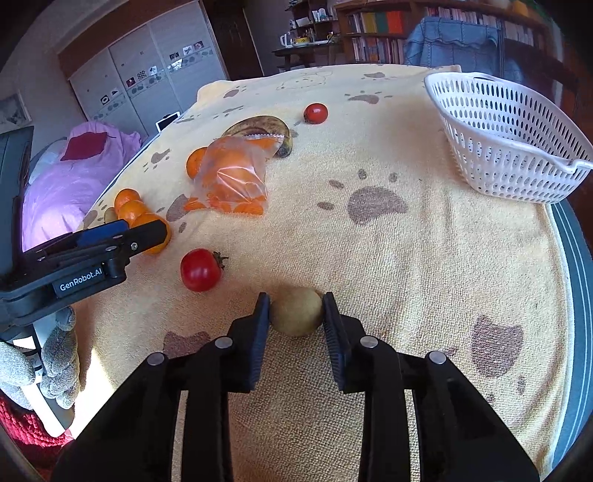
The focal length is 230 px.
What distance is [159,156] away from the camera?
336 millimetres

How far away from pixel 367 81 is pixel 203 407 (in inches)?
18.27

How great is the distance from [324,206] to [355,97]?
225mm

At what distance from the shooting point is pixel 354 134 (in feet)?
0.733

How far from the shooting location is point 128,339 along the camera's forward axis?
0.133 meters

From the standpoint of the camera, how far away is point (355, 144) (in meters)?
0.212

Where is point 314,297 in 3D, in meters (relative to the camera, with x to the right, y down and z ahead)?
(0.010, 0.028, 0.114)

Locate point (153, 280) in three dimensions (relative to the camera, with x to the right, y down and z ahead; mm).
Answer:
(-117, 31, 164)

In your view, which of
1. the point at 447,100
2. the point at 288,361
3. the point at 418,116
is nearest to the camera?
the point at 288,361

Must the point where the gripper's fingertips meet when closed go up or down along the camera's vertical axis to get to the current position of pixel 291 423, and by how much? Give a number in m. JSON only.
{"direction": "down", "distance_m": 0.051}

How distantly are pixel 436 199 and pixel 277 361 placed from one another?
15.8 centimetres

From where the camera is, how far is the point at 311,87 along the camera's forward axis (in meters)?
0.345

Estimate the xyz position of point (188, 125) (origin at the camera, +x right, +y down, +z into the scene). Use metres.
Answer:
(-0.214, -0.239, 0.382)

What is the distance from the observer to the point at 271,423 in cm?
8.7

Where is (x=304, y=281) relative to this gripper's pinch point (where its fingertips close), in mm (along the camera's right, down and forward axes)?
(5, -13, 8)

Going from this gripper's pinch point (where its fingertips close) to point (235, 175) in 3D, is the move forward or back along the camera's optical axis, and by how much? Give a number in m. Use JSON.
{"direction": "forward", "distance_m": 0.037}

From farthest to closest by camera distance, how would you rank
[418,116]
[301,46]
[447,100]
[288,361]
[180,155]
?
1. [301,46]
2. [180,155]
3. [418,116]
4. [447,100]
5. [288,361]

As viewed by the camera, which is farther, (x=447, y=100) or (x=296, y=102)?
(x=296, y=102)

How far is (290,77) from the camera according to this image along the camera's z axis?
1.354 feet

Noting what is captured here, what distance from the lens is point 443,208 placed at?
0.469 ft

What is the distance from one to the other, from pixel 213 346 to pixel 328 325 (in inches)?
1.98

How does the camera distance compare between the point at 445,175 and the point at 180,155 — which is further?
the point at 180,155

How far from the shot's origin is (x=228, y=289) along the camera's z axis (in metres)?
0.144

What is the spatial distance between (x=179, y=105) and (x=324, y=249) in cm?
382.3

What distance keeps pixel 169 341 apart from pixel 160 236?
7.8 centimetres

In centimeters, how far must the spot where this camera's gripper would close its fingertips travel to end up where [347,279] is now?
3.4

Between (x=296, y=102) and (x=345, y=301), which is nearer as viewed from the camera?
(x=345, y=301)
